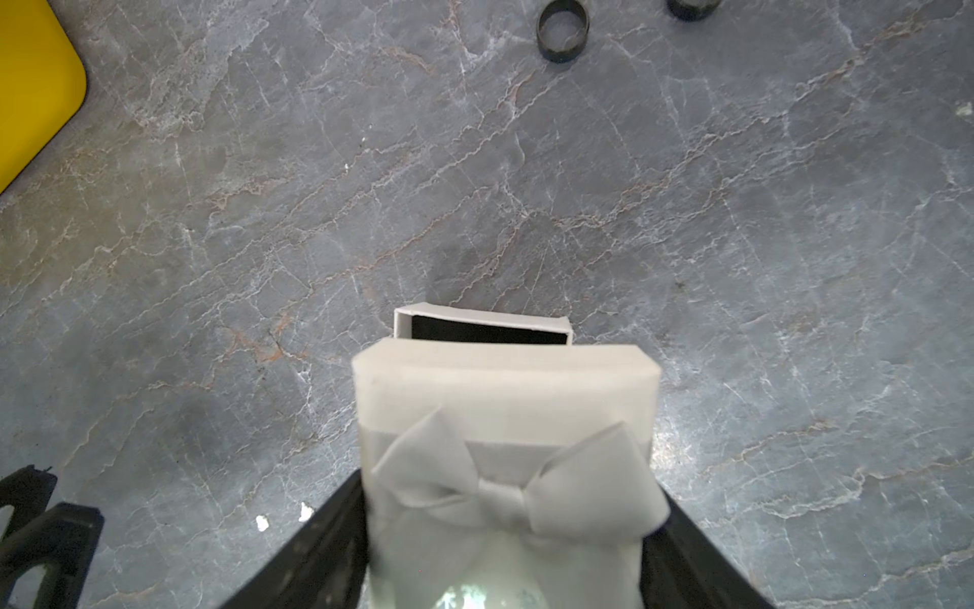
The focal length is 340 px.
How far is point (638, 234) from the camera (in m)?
0.155
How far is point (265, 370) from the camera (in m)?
0.190
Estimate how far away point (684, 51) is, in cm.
14.8
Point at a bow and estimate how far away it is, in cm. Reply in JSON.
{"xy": [590, 504], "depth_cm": 7.4}
